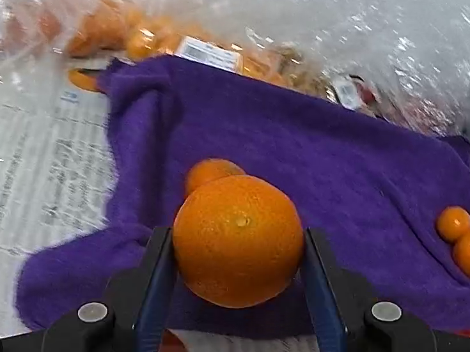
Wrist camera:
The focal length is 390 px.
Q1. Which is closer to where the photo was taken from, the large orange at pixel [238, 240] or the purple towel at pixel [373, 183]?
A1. The large orange.

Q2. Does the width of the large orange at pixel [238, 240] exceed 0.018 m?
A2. Yes.

